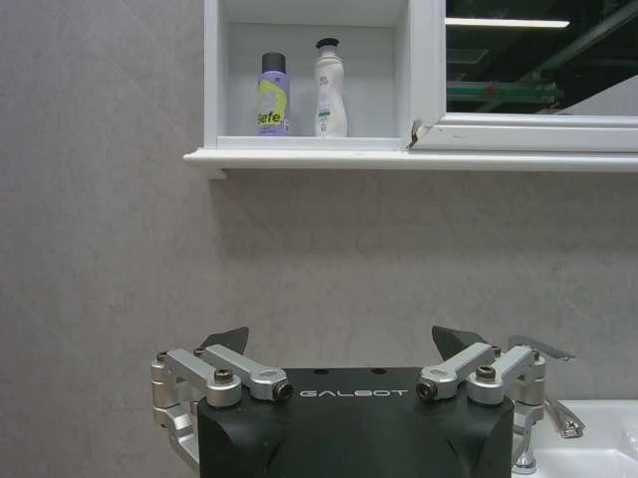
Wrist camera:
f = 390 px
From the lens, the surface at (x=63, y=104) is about 61 cm away.
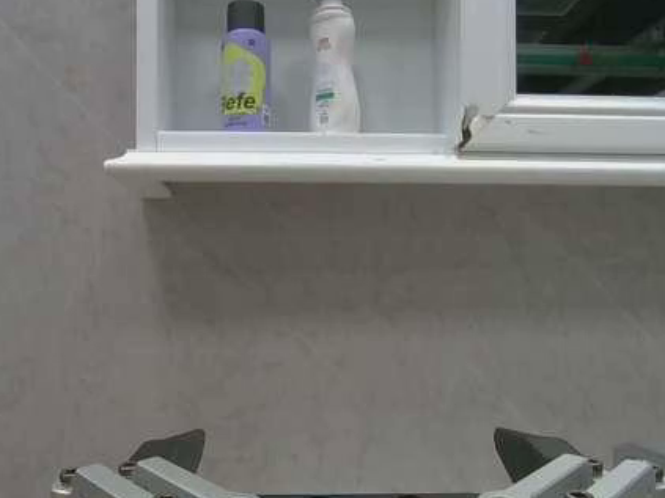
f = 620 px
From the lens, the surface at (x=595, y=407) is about 64 cm away.
